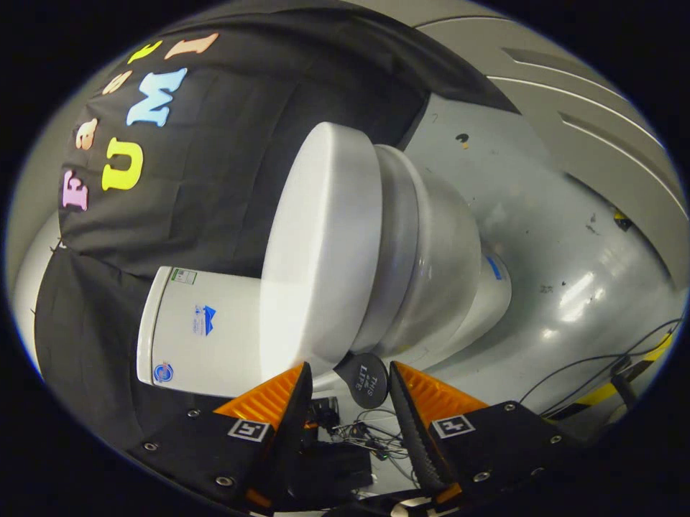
Could you check which is nearer to the camera, the point at x=189, y=283 or the tank @ x=202, y=334?
Answer: The tank @ x=202, y=334 is closest.
Range to the point at x=214, y=260?
Answer: The point at x=214, y=260 sits about 1.082 metres away.
How far into the scene is the point at x=247, y=138, counting from the camera?
Answer: I'd estimate 0.794 metres.
Could you work out the distance between the tank @ x=202, y=334 and the point at x=247, y=138?
Answer: 0.852 metres or so.
Depth estimate for the point at x=257, y=419, please.
Answer: Its depth is about 0.076 metres.
Can you measure the point at x=178, y=358 to the point at x=189, y=283?
Answer: They're about 0.214 metres apart.
How far is the point at x=178, y=358 from me, looking through this camera?
Answer: Somewhere near 0.342 metres.
